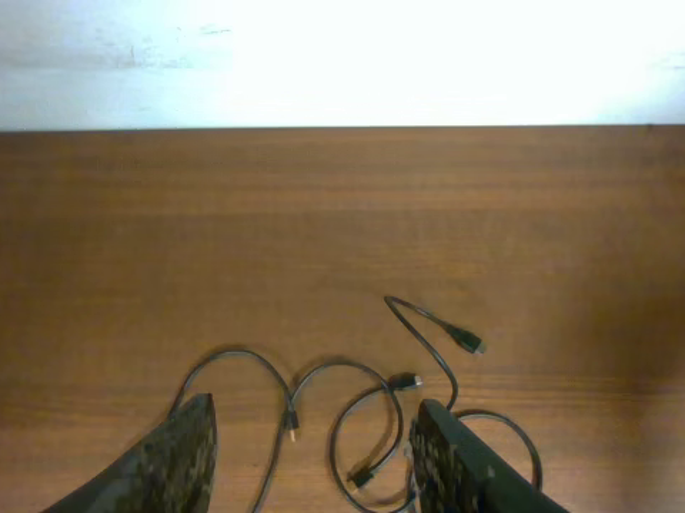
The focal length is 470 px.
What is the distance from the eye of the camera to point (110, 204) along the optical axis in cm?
64.3

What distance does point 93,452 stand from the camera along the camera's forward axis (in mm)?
507

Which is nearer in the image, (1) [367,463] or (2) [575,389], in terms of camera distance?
(1) [367,463]

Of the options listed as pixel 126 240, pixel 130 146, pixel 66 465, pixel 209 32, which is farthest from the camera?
pixel 130 146

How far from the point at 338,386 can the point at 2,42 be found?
58.8cm

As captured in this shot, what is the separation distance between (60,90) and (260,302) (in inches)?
16.03

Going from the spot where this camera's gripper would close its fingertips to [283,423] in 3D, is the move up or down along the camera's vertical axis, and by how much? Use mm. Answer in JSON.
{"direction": "down", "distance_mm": 160}

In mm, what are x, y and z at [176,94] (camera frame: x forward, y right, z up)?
(643, -234, 228)

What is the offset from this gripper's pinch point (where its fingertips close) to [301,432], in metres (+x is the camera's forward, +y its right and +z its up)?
(0.436, -0.042, -0.169)

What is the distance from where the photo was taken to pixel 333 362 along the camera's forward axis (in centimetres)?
56.5

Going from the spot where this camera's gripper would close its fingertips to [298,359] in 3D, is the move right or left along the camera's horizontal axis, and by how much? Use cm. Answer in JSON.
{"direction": "left", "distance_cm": 4.9}

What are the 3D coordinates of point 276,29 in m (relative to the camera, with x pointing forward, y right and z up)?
(0.556, -0.080, 0.275)

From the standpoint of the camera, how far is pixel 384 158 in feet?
2.294

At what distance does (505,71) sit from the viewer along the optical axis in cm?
63.9

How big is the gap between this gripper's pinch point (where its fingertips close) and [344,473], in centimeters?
46.9

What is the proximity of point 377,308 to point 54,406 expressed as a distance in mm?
403

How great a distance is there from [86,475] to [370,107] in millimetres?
597

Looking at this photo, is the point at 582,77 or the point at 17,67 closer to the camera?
the point at 17,67

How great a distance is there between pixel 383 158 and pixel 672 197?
0.433 meters

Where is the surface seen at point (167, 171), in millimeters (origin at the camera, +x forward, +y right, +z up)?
(671, -257, 125)

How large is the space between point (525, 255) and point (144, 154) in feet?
1.865

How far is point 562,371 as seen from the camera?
578 millimetres

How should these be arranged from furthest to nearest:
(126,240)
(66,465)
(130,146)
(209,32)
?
(130,146), (126,240), (209,32), (66,465)

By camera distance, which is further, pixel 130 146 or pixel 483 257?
pixel 130 146

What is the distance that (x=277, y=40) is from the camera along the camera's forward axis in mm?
571

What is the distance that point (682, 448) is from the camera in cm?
54.8

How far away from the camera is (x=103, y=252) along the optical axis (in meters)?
0.611
